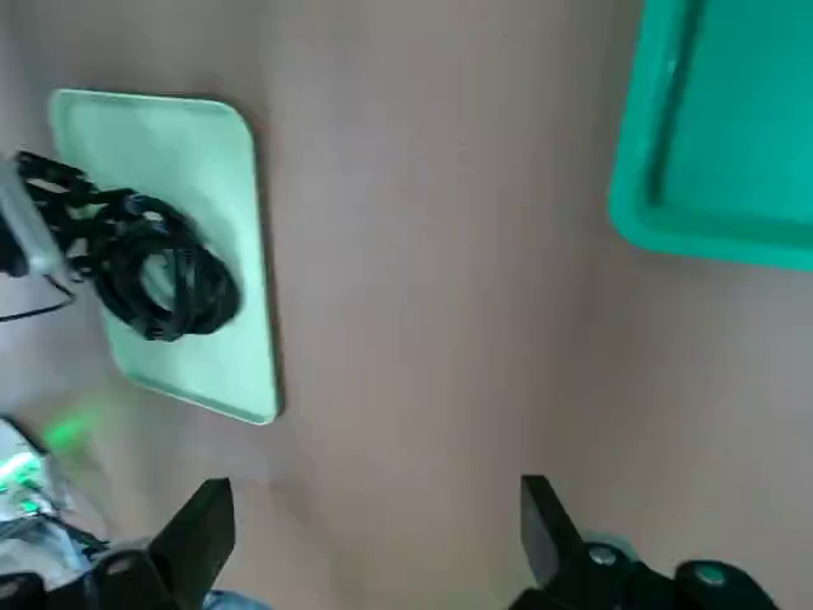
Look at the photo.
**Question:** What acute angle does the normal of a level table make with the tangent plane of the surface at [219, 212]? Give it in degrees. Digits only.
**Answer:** 89

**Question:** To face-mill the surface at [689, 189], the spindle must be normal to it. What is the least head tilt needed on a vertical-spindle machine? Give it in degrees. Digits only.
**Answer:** 0

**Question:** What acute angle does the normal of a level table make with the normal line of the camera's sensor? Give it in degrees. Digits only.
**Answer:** 33

